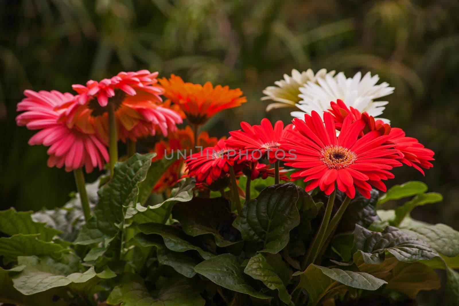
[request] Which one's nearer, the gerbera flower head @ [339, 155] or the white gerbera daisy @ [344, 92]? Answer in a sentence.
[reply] The gerbera flower head is nearer.
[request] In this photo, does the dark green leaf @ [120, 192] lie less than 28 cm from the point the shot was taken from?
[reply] No
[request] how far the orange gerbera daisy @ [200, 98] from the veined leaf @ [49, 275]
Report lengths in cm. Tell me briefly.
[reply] Just about 19 cm.
